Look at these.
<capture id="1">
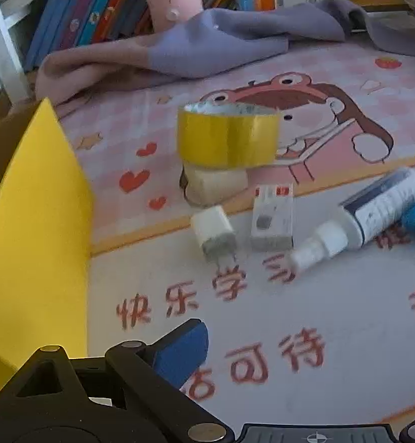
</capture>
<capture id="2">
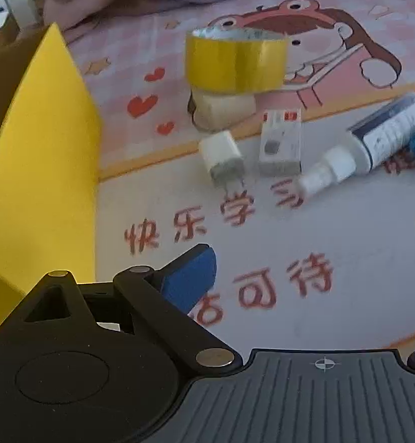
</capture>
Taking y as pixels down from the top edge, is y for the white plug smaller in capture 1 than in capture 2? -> no
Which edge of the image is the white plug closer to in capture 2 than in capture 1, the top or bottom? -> top
